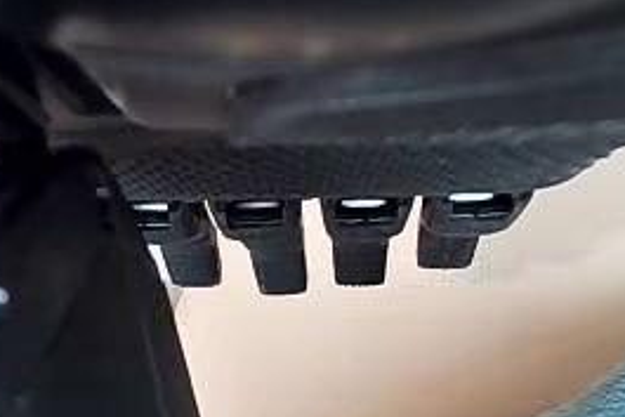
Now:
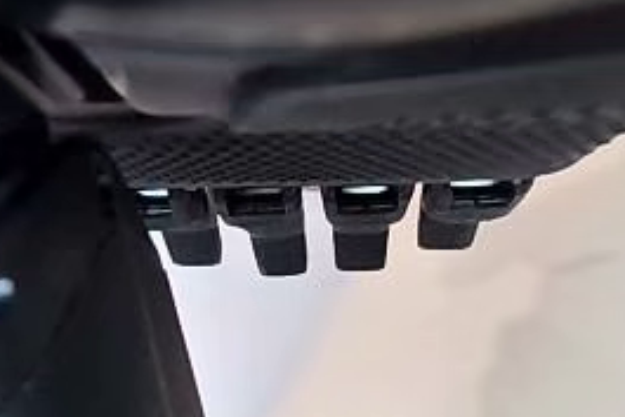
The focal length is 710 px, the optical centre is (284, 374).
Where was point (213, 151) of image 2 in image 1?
on the gripper
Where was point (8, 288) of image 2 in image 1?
on the gripper
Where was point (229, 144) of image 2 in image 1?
on the gripper
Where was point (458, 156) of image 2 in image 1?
on the gripper
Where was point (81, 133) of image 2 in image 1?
on the gripper
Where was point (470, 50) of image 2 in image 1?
on the gripper
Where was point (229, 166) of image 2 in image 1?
on the gripper
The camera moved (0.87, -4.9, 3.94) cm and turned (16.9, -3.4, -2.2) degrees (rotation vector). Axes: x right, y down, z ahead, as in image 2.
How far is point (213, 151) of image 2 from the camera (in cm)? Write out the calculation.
In image 1: it moves with the camera, so can't triangulate
Depth by eye ≈ 7.1 cm
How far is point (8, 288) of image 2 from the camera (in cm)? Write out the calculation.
In image 1: it moves with the camera, so can't triangulate
Depth by eye ≈ 4.9 cm
